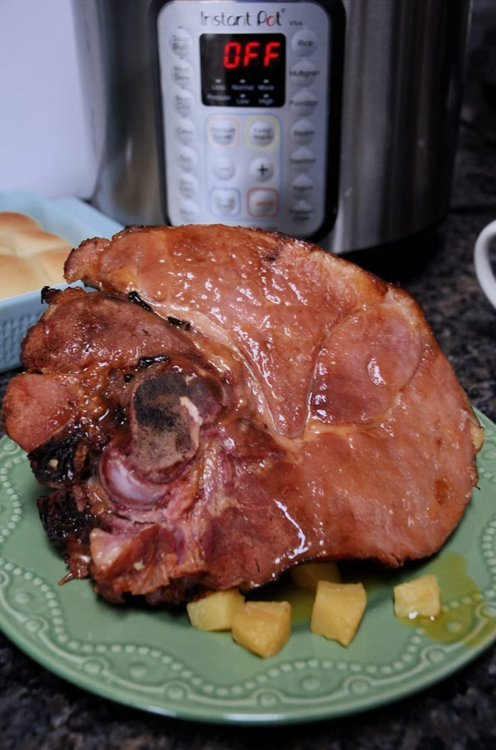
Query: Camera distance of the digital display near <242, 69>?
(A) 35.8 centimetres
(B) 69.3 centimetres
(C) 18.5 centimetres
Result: B
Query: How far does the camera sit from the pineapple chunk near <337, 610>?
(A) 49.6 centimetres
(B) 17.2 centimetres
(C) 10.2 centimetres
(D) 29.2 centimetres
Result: A
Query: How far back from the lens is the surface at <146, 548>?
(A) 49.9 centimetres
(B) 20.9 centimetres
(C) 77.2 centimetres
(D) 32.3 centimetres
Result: A
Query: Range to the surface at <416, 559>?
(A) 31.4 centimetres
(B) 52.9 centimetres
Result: B
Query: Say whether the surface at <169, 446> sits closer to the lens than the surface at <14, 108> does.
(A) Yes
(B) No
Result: A
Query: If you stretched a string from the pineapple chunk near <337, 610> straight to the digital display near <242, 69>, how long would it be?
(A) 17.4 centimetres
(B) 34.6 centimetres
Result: B
